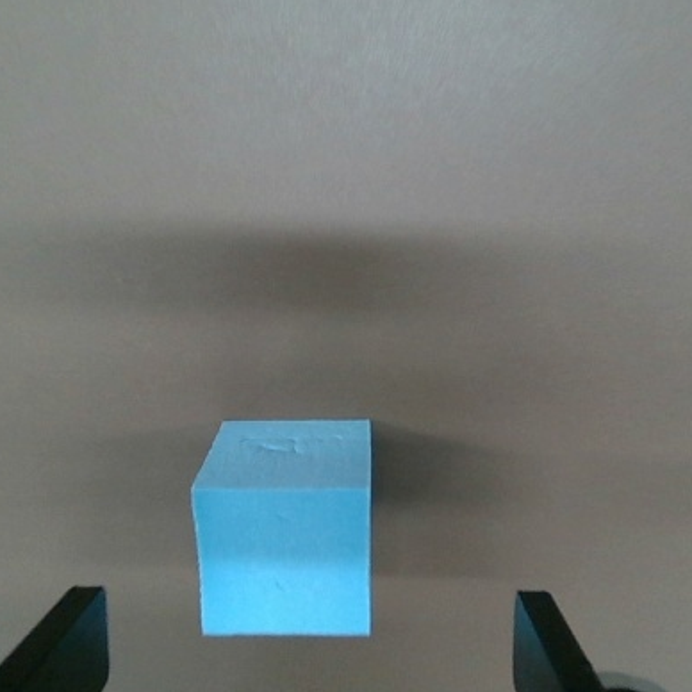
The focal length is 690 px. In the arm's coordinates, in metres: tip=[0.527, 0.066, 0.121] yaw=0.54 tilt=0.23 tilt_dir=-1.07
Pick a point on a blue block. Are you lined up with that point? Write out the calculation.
Blue block: pixel (282, 487)
Where the gripper would land: (323, 504)
Error right in the image ≈ -0.013 m
Error up in the image ≈ 0.004 m
Image right, in the arm's axes = (cos(yaw), sin(yaw)) = (cos(0.54), sin(0.54)) = (0.858, 0.514)
Image up, in the arm's axes = (-sin(yaw), cos(yaw)) = (-0.514, 0.858)
Move = error right * image right + error up * image up = -0.013 * (0.858, 0.514) + 0.004 * (-0.514, 0.858) = (-0.013, -0.003) m
New position = tip + move = (0.527, 0.066) + (-0.013, -0.003) = (0.514, 0.063) m
Distance to move = sqrt((-0.013)^2 + (-0.003)^2) = 0.013 m
Lined up (within 0.02 m)? 0.013 < 0.02, so yes
